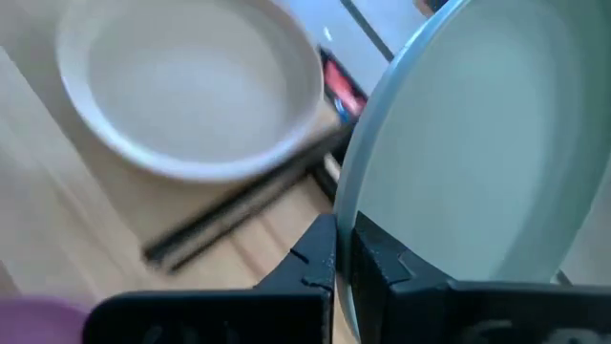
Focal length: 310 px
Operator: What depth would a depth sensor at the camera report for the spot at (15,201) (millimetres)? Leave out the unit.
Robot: 309
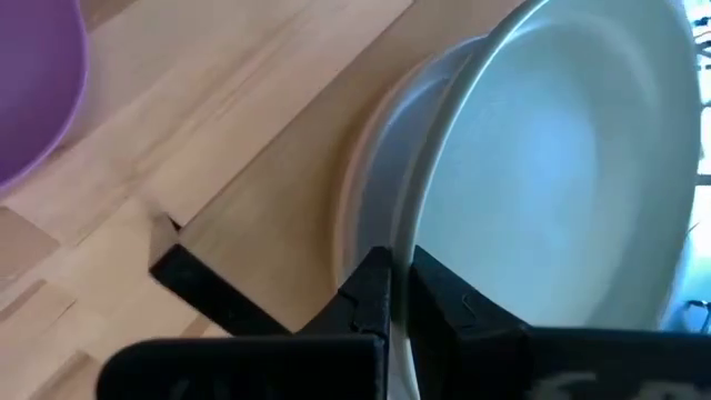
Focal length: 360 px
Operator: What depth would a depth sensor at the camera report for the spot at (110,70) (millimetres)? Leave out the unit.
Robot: 233
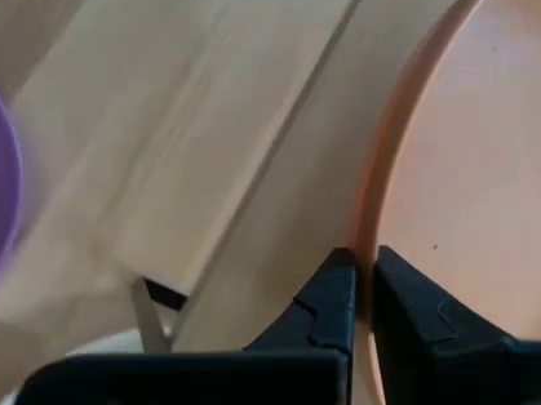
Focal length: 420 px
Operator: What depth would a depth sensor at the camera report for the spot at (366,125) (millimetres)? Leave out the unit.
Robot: 162
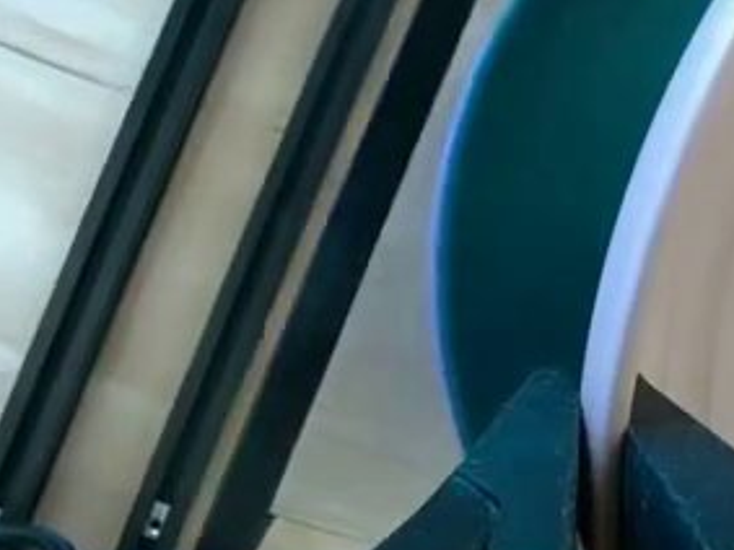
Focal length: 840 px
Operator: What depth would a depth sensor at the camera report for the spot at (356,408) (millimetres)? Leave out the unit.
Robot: 207
